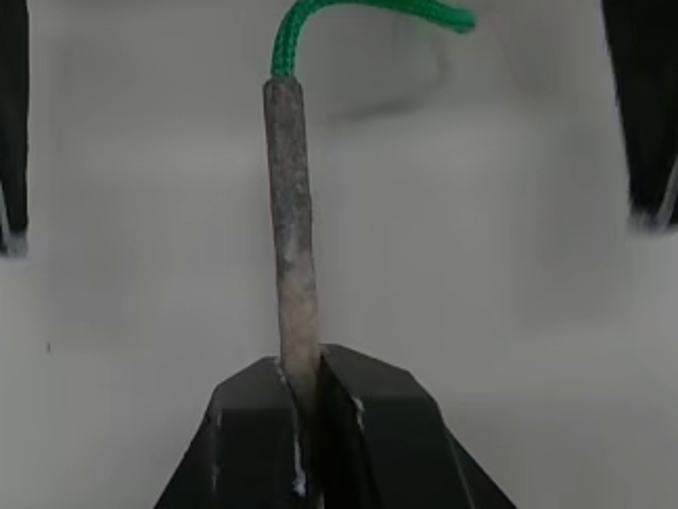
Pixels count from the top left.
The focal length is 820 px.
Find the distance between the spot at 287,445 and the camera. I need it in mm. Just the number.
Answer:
71
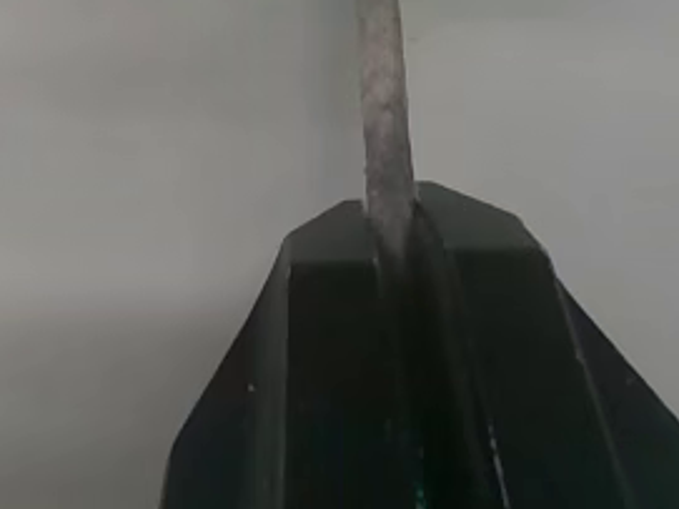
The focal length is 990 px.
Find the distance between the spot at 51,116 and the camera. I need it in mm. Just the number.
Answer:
118
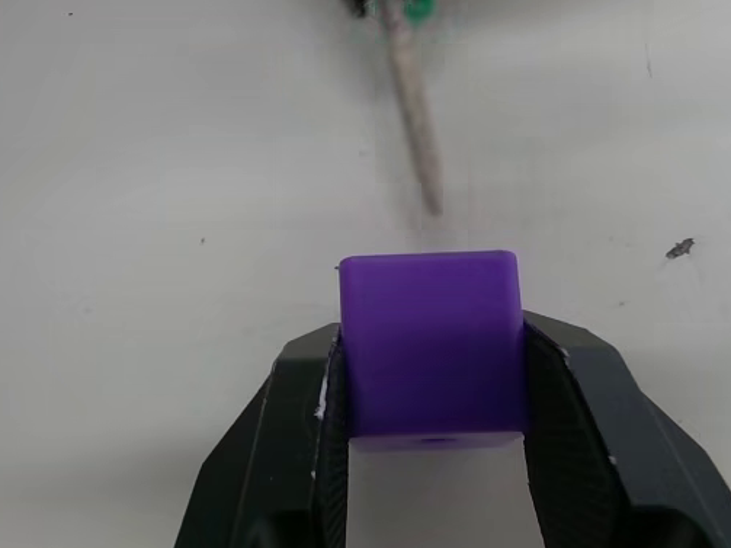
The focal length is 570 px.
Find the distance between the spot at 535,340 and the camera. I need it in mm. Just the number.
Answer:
81
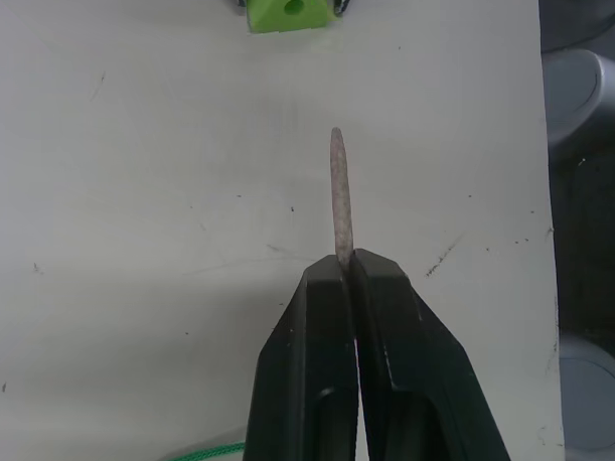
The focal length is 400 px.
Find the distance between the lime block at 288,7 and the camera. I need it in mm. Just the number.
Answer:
145
